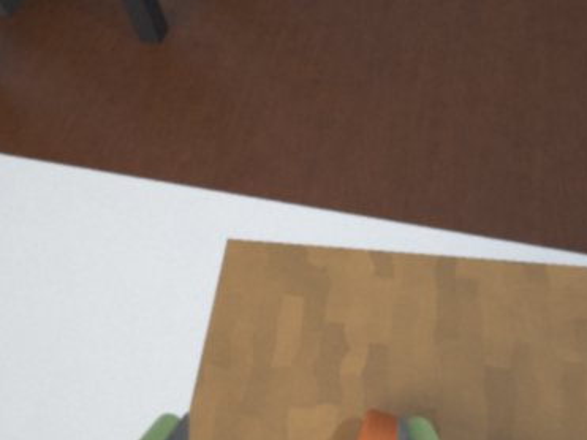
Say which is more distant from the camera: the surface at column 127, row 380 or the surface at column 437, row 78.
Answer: The surface at column 437, row 78.
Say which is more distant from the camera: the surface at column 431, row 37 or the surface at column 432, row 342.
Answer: The surface at column 431, row 37.
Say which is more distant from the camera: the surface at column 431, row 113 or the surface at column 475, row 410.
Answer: The surface at column 431, row 113.
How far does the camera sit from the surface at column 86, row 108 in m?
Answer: 1.60 m.
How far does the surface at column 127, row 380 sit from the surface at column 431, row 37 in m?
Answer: 1.68 m.
